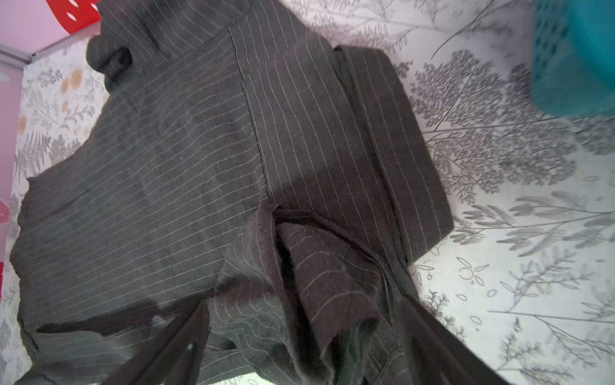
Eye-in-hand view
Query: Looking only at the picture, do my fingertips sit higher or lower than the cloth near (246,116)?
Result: lower
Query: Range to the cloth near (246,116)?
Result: 22.9 cm
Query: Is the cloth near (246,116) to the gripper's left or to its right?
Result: left
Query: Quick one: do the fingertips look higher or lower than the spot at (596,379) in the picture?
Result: higher
